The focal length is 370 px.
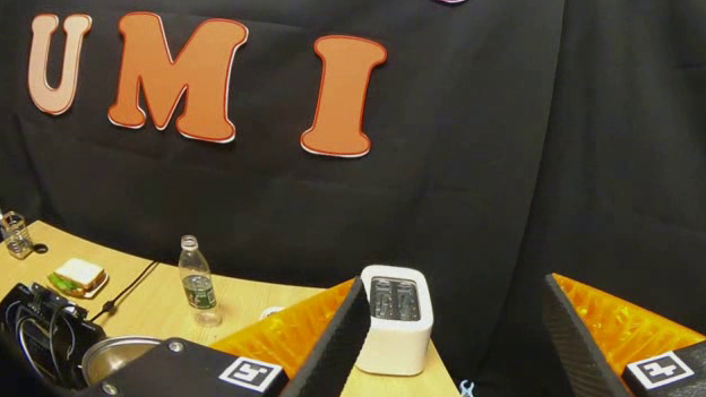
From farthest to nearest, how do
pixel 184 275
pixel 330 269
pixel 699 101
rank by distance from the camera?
pixel 330 269 > pixel 184 275 > pixel 699 101

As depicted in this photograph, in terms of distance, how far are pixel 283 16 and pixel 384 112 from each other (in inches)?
13.38

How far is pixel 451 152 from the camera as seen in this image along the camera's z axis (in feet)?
2.77

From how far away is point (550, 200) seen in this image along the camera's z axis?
0.81 m

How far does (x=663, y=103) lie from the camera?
502 millimetres

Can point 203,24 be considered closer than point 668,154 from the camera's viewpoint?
No

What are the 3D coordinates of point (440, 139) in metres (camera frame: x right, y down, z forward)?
(0.204, -0.157, 0.842)

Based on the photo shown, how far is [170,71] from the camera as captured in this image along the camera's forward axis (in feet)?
2.45

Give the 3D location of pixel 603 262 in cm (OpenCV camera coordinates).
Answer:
(52.3, 17.8, 66.1)

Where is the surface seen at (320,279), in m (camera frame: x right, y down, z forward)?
(-0.093, 0.243, 0.968)

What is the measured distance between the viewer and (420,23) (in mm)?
741

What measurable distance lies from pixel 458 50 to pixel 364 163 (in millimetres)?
369

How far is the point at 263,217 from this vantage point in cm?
89.6

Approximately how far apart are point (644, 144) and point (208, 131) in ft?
3.08

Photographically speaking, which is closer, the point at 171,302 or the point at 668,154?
the point at 668,154

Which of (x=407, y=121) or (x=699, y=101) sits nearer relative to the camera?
(x=699, y=101)

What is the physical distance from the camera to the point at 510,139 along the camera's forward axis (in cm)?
81.0

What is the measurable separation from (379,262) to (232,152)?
479 millimetres

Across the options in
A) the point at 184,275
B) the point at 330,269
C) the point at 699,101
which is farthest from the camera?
the point at 330,269

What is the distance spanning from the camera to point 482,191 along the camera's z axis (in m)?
0.86

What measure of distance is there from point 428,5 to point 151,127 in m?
0.72

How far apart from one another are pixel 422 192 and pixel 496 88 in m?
0.33

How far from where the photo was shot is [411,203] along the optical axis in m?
0.90
